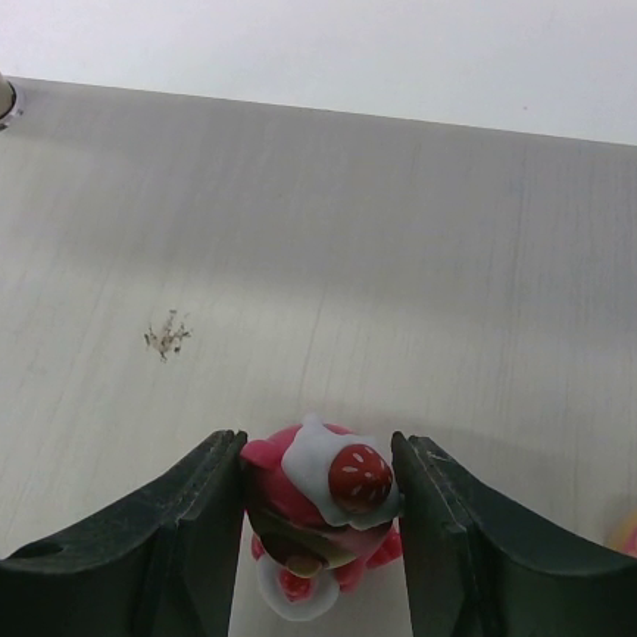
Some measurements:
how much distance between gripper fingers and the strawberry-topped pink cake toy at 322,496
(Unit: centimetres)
The strawberry-topped pink cake toy at 322,496 is 3.5 centimetres away.
